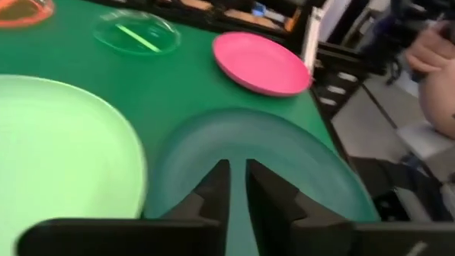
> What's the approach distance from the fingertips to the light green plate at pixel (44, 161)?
About 10.1 centimeters.
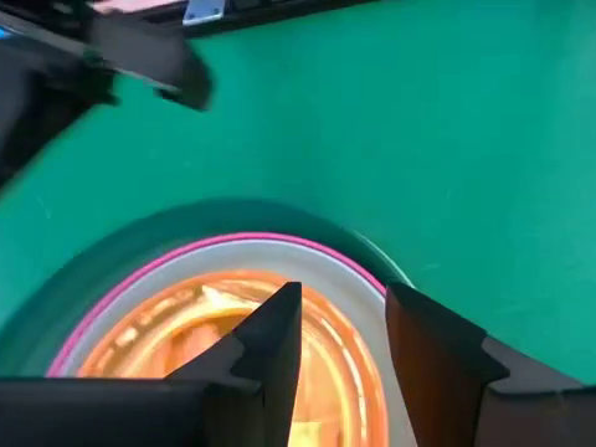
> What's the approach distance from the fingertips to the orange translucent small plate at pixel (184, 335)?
About 8.4 centimeters.
